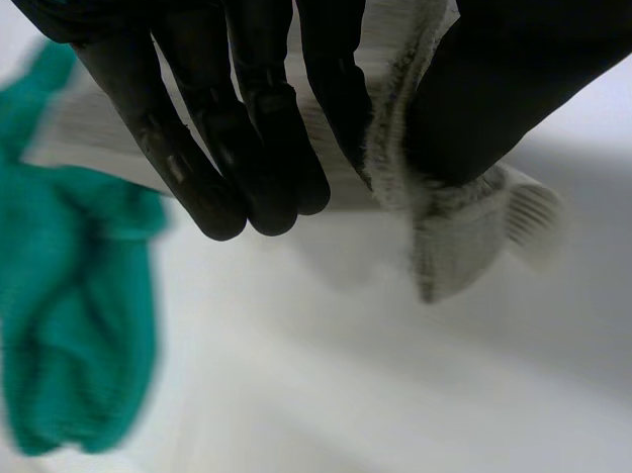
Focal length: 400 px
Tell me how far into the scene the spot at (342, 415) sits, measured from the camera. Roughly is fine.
220 mm
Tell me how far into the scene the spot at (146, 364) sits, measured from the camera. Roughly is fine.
266 mm
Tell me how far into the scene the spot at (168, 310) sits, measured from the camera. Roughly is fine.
265 mm
